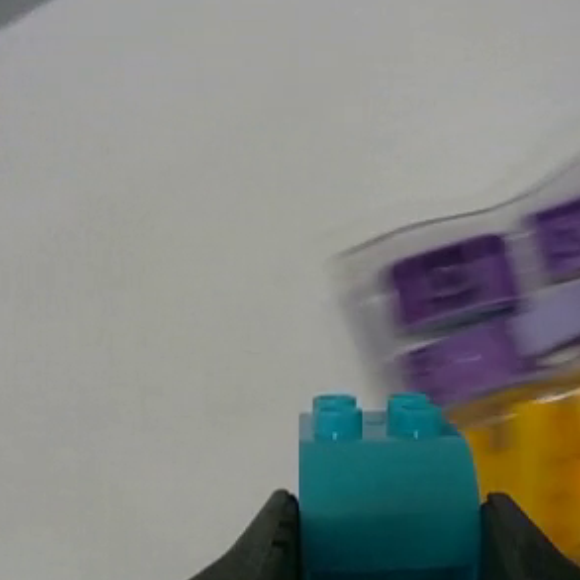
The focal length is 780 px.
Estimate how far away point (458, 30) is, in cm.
39.4
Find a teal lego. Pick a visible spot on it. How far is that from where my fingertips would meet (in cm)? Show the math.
Where the fingertips would meet: pixel (393, 512), depth: about 14.9 cm
Teal lego: pixel (385, 505), depth: about 13.4 cm
Ahead = object depth - fingertip depth = 13.4 - 14.9 = -1.5 cm
Right of the fingertips: about -0.1 cm
Down from the fingertips: about -0.3 cm
Total distance = sqrt(ahead^2 + right^2 + down^2) = sqrt((-1.5)^2 + (-0.1)^2 + (-0.3)^2) = 1.5 cm
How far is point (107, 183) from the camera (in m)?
0.431
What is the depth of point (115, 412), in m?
0.419
